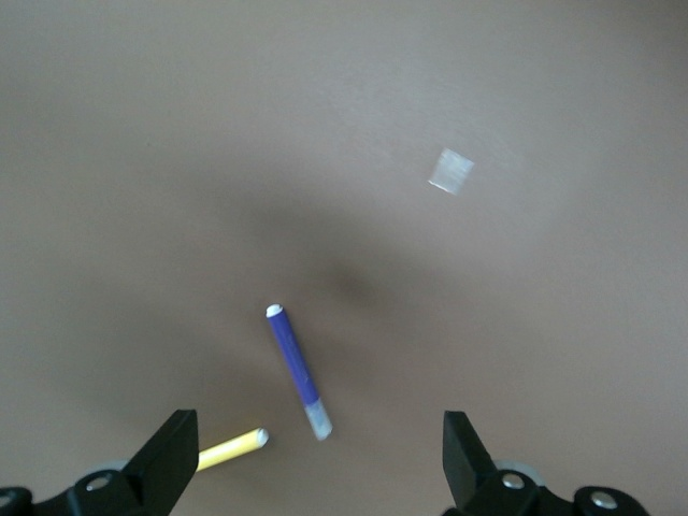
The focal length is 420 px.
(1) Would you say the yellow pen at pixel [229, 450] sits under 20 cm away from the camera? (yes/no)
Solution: No.
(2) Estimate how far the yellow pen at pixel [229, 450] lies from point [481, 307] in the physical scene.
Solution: ~27.1 cm.
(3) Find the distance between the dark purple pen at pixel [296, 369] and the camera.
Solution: ~37.5 cm.
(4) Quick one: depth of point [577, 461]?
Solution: ~37.9 cm.
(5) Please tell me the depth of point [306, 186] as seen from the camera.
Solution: ~34.4 cm.
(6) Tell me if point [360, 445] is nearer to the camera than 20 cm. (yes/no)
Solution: No.
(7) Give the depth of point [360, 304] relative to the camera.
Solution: ~36.3 cm.
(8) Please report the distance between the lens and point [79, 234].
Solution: ~37.1 cm.
